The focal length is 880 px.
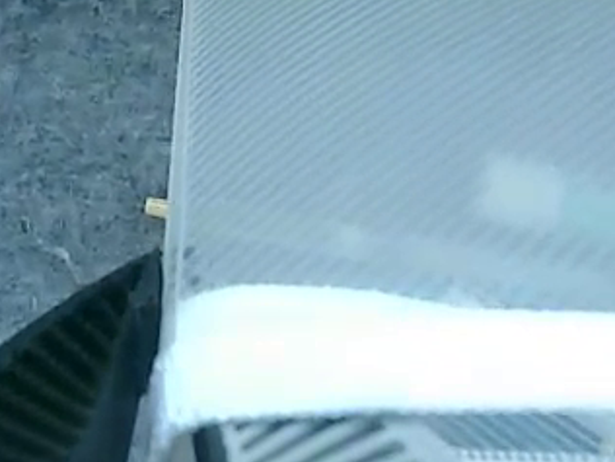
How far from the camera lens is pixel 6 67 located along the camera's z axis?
9.65 inches

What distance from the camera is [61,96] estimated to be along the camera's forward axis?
24.9 centimetres

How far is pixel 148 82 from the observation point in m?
0.251

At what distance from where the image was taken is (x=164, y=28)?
0.249 m

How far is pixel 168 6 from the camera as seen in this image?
248mm

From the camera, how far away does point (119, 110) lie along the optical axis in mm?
251

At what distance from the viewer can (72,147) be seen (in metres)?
0.252

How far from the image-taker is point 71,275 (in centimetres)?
25.8
